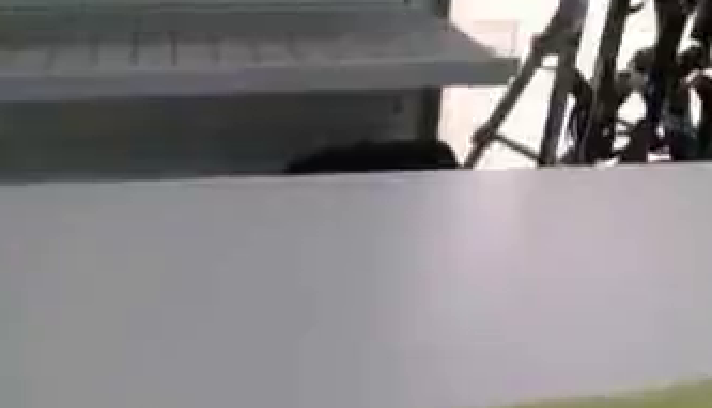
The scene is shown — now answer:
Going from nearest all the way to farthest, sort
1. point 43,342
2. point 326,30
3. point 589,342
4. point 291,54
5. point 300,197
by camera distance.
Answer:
point 43,342, point 589,342, point 300,197, point 291,54, point 326,30

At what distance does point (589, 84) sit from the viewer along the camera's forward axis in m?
1.253

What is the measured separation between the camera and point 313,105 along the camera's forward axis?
52.52 inches

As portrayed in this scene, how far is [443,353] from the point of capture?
318 mm

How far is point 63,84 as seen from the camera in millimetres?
894

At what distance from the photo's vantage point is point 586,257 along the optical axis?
40.9cm

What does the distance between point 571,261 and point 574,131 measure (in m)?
0.945

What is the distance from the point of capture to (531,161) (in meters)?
1.503

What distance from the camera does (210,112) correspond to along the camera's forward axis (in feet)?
4.209

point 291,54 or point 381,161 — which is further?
point 381,161

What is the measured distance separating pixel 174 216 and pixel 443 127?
1123 mm

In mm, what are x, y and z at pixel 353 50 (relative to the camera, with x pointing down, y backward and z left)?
(-223, -1063, 7)

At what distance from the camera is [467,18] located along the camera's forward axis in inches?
55.87

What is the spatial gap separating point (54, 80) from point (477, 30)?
0.836 meters

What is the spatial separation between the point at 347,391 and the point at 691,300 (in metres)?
0.195

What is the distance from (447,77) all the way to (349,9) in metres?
0.347

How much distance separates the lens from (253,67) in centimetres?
96.9

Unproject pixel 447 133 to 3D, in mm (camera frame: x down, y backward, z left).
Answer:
(-142, -1510, -183)

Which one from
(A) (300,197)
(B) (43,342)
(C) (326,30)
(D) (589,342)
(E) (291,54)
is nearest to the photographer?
(B) (43,342)

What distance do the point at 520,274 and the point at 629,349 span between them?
7.1 cm

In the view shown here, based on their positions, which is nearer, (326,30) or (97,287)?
(97,287)

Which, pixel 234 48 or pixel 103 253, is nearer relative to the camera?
pixel 103 253

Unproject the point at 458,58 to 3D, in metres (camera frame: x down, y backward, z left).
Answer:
(-0.205, -1.054, -0.141)
